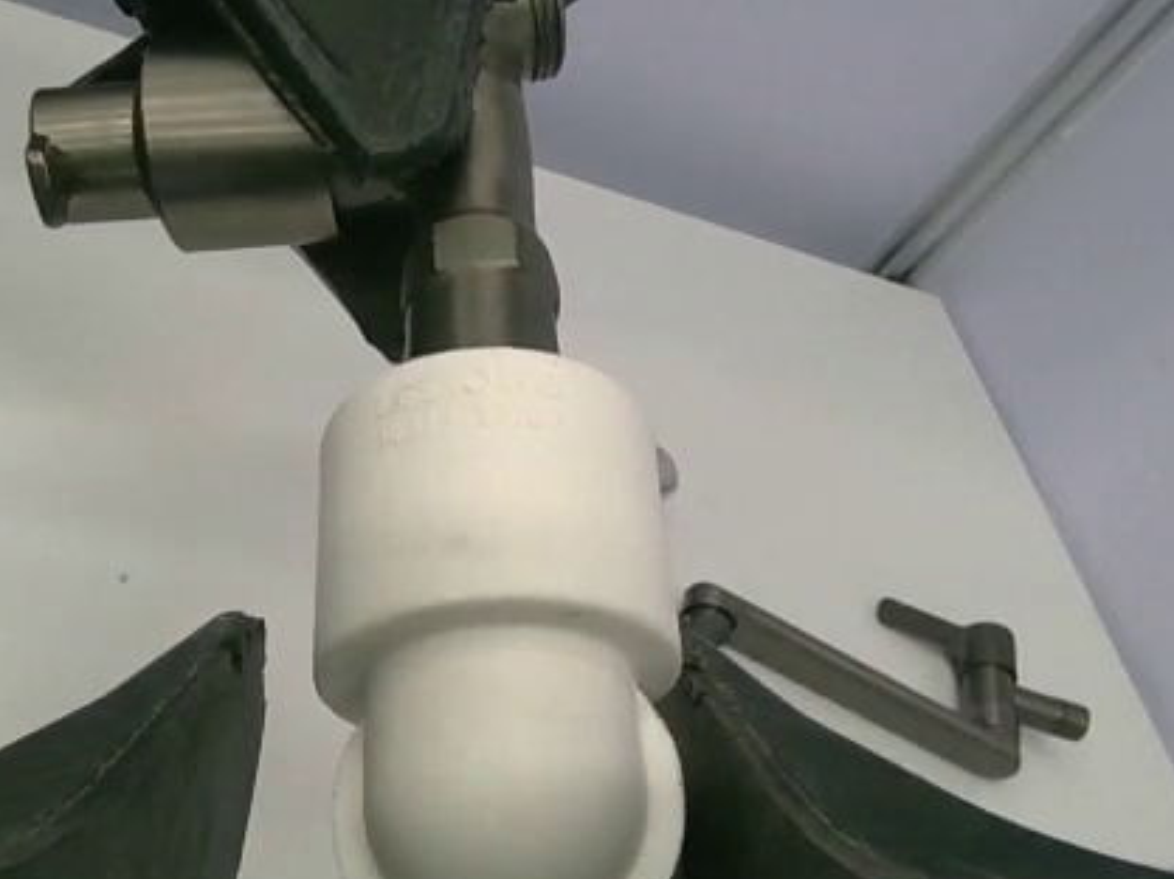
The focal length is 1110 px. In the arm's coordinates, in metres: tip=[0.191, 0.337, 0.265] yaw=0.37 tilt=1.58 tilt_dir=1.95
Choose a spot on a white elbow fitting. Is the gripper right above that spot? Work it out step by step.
White elbow fitting: pixel (496, 686)
Where the gripper would land: (451, 647)
Gap right in the picture ≈ -0.014 m, ignoring height (the point only appears right of the landing spot because of the viewpoint)
Gap up in the picture ≈ -0.032 m
Picture right, in the arm's axes = (cos(yaw), sin(yaw)) = (cos(0.37), sin(0.37)) = (0.932, 0.362)
Picture up, in the arm's axes = (-sin(yaw), cos(yaw)) = (-0.362, 0.932)
Move = gap right · picture right + gap up · picture up = -0.014 · (0.932, 0.362) + (-0.032) · (-0.362, 0.932) = (-0.001, -0.035) m
Goal = tip + move = (0.191, 0.337) + (-0.001, -0.035) = (0.190, 0.302) m
Distance to move = √((-0.001)² + (-0.035)²) = 0.035 m
Lined up (within 0.02 m)? 0.035 ≥ 0.02, so no
